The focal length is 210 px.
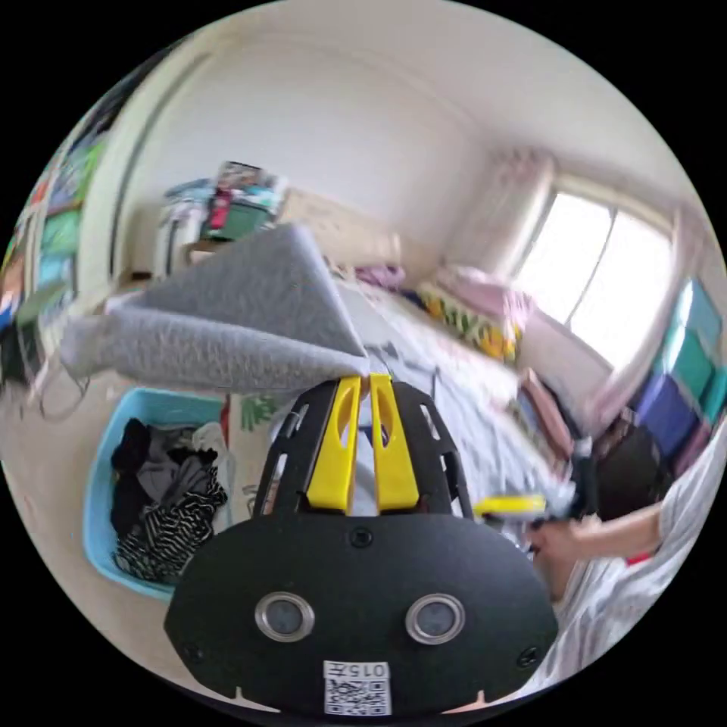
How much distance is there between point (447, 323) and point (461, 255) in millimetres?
1146

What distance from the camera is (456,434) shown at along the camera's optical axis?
1.591 feet

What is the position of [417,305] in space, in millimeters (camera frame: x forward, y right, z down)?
(1950, 484, -624)

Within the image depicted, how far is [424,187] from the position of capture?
176.3 centimetres

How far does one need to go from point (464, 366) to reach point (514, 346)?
2.771 ft

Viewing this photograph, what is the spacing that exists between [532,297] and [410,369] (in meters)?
1.40

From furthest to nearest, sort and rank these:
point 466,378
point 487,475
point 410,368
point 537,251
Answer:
point 537,251 > point 466,378 > point 410,368 > point 487,475

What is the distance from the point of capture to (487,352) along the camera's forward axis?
1.44m

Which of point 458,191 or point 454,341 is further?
point 458,191

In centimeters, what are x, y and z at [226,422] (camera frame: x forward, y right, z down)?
(48.4, -37.7, 13.9)

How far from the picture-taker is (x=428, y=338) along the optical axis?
1.18 m

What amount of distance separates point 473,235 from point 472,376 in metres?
2.00

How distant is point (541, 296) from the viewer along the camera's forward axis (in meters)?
1.65

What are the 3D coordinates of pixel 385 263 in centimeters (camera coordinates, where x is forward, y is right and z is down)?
(214.2, 20.3, -117.1)

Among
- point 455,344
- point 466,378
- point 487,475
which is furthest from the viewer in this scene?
point 455,344

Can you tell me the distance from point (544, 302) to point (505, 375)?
1.16 meters

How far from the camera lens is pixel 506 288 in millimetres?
1213

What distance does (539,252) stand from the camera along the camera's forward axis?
1.62 m

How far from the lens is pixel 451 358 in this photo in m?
1.04

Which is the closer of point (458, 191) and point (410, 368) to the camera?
point (410, 368)

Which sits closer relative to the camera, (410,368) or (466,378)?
(410,368)

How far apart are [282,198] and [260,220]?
38.4 cm

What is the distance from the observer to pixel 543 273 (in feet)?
5.31
